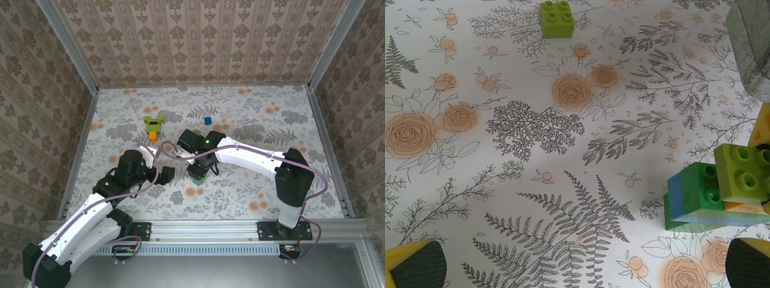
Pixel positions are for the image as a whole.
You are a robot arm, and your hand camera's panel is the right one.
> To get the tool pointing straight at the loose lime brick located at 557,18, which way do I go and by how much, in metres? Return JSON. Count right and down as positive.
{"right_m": -0.026, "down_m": -0.061}
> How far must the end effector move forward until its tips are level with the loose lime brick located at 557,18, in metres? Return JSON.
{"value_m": 0.256}
